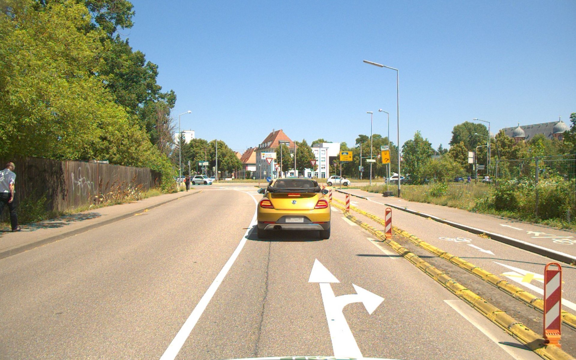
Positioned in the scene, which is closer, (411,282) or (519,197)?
(411,282)

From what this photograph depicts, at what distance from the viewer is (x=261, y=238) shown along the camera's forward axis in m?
11.4

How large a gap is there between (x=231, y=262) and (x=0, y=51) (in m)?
5.86

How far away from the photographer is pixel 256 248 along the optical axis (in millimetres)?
10182

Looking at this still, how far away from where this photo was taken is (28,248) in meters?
10.6

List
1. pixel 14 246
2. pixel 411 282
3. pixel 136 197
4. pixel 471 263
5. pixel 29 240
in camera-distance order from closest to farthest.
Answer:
pixel 411 282, pixel 471 263, pixel 14 246, pixel 29 240, pixel 136 197

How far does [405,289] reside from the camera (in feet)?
21.8

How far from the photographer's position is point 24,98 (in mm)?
11203

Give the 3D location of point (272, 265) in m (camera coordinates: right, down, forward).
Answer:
(-0.36, 1.45, 8.37)

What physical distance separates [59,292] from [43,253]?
4249mm

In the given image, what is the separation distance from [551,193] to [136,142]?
36.5 m

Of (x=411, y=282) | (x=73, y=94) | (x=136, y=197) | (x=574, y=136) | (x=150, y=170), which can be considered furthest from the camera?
(x=150, y=170)

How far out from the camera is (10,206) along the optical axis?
12490 mm

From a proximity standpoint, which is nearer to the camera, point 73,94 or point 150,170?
point 73,94

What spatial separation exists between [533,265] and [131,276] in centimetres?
689

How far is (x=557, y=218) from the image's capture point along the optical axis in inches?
553

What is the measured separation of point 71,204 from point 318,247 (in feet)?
45.6

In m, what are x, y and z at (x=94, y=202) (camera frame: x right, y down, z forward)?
(-9.08, 1.11, 22.24)

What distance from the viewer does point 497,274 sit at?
25.5 feet

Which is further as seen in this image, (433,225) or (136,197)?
(136,197)

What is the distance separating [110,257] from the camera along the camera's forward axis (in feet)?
30.6

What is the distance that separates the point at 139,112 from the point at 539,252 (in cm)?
4073

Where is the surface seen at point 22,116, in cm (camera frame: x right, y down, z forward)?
(-663, -142, 1189)
